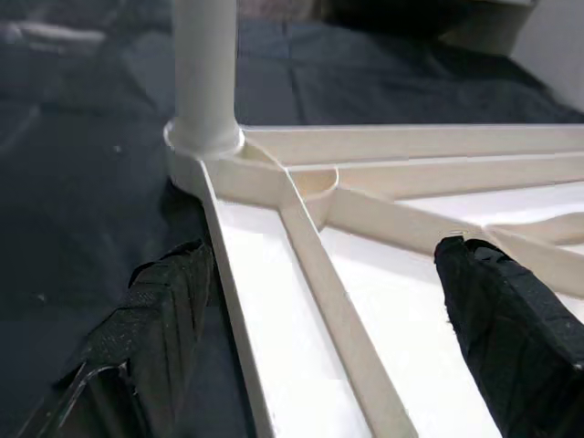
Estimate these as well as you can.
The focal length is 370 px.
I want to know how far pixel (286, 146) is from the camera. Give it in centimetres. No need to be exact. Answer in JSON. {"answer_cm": 28}
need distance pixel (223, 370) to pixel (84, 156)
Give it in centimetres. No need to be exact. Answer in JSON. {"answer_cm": 19}
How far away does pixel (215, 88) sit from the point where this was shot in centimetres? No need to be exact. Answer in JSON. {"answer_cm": 23}
